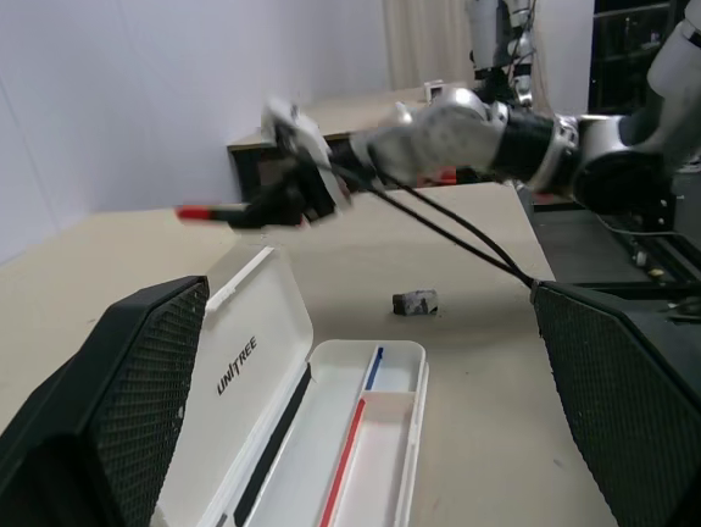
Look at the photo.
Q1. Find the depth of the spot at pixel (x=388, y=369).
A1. The camera's distance to the spot at pixel (x=388, y=369) comes out to 36 cm.

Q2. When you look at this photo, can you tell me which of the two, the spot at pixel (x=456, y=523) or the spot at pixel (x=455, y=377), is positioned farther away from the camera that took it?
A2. Of the spot at pixel (x=456, y=523) and the spot at pixel (x=455, y=377), the more distant from the viewpoint is the spot at pixel (x=455, y=377).

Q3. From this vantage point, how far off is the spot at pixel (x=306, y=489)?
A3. The camera's distance to the spot at pixel (x=306, y=489) comes out to 26 cm.

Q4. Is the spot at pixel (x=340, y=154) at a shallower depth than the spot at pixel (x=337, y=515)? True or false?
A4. false

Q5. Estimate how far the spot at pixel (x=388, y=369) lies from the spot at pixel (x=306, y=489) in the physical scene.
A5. The actual distance between the spot at pixel (x=306, y=489) and the spot at pixel (x=388, y=369) is close to 12 cm.

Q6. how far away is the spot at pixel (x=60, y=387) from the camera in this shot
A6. The distance between the lens and the spot at pixel (x=60, y=387) is 6 cm.

